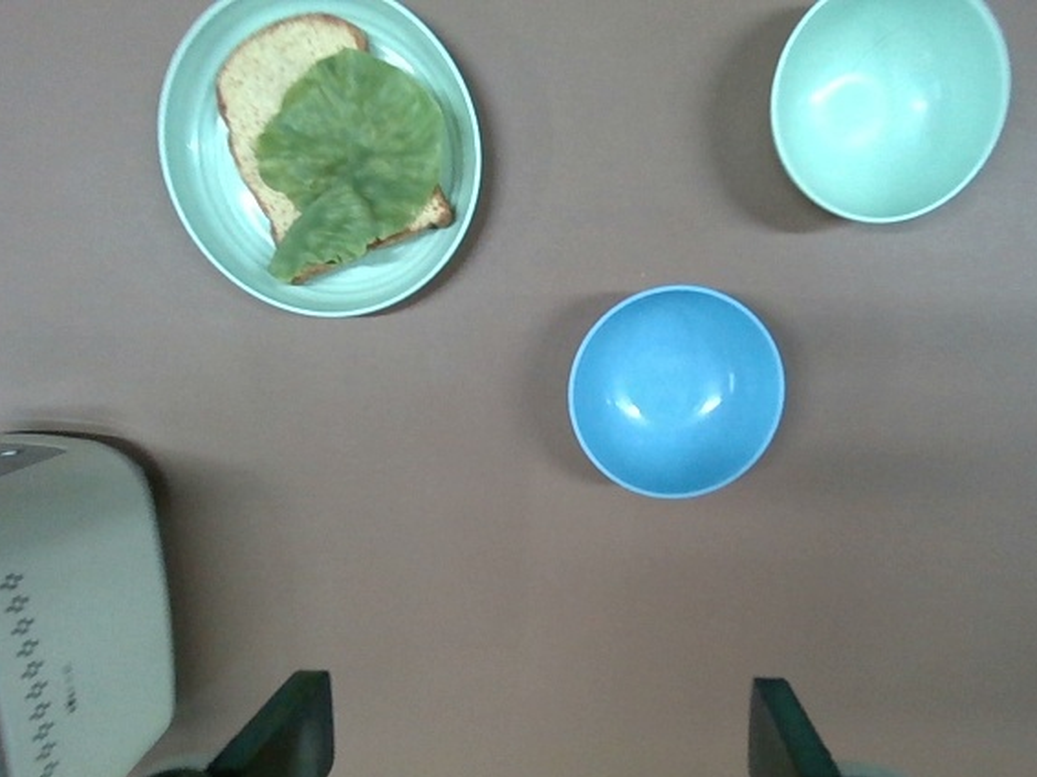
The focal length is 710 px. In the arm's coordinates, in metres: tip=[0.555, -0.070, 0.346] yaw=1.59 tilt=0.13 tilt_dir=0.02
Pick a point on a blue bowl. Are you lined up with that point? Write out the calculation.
Blue bowl: pixel (676, 383)
Going straight down, the gripper lands at: (571, 430)
Offset right in the picture ≈ 0.074 m
Offset up in the picture ≈ 0.033 m
Picture right, in the arm's axes = (cos(yaw), sin(yaw)) = (cos(1.59), sin(1.59)) = (-0.019, 1.000)
Picture up, in the arm's axes = (-sin(yaw), cos(yaw)) = (-1.000, -0.019)
Move = offset right × picture right + offset up × picture up = 0.074 × (-0.019, 1.000) + 0.033 × (-1.000, -0.019) = (-0.034, 0.073) m
New position = tip + move = (0.555, -0.070) + (-0.034, 0.073) = (0.521, 0.003) m
Distance to move = √((-0.034)² + 0.073²) = 0.081 m
Lined up (within 0.02 m)? 0.081 ≥ 0.02, so no
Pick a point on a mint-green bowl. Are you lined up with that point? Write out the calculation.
Mint-green bowl: pixel (887, 87)
Going straight down, the gripper lands at: (571, 430)
Offset right in the picture ≈ 0.204 m
Offset up in the picture ≈ 0.218 m
Picture right, in the arm's axes = (cos(yaw), sin(yaw)) = (cos(1.59), sin(1.59)) = (-0.019, 1.000)
Picture up, in the arm's axes = (-sin(yaw), cos(yaw)) = (-1.000, -0.019)
Move = offset right × picture right + offset up × picture up = 0.204 × (-0.019, 1.000) + 0.218 × (-1.000, -0.019) = (-0.222, 0.200) m
New position = tip + move = (0.555, -0.070) + (-0.222, 0.200) = (0.333, 0.130) m
Distance to move = √((-0.222)² + 0.200²) = 0.299 m
Lined up (within 0.02 m)? 0.299 ≥ 0.02, so no
